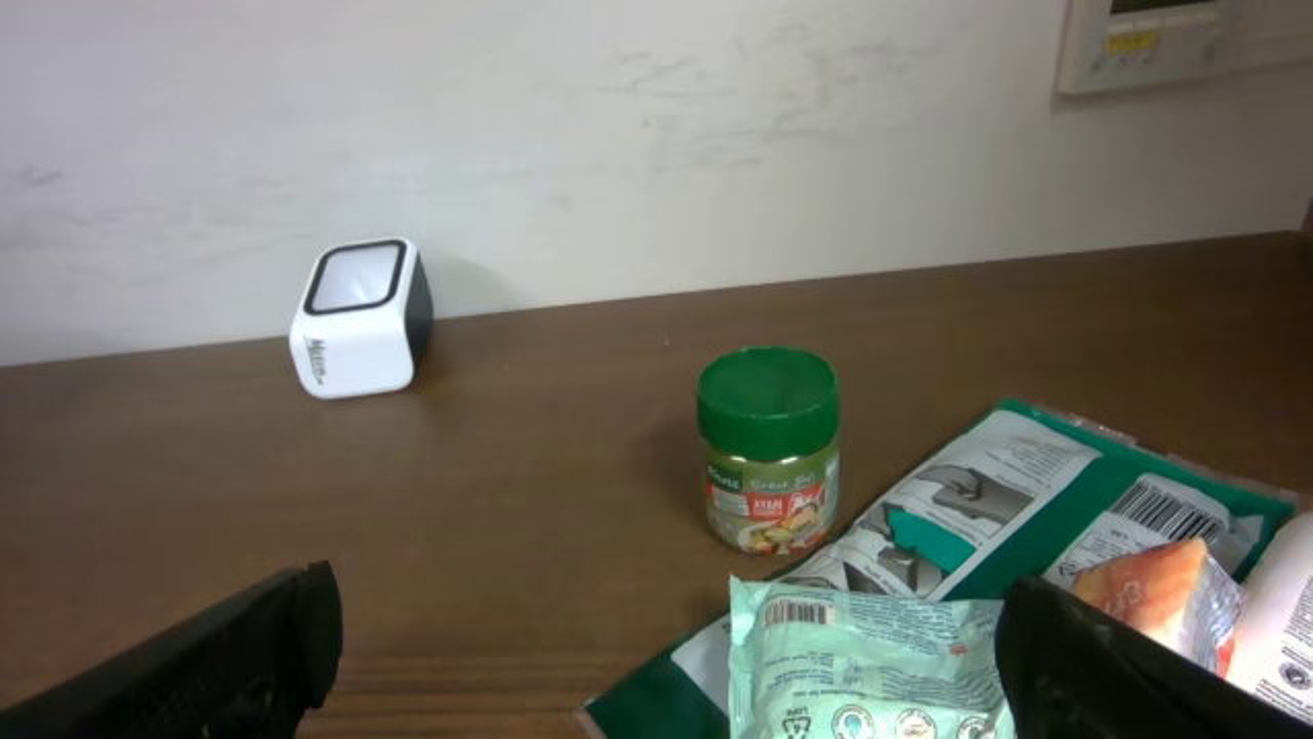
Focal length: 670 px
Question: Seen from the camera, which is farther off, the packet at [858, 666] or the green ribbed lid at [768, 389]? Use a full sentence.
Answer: Of the packet at [858, 666] and the green ribbed lid at [768, 389], the more distant from the viewpoint is the green ribbed lid.

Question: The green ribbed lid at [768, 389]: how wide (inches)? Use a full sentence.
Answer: The width across the green ribbed lid at [768, 389] works out to 2.4 inches.

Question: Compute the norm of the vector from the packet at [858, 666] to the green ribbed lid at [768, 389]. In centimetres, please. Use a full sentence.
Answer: From the packet at [858, 666] to the green ribbed lid at [768, 389] it is 12.0 centimetres.

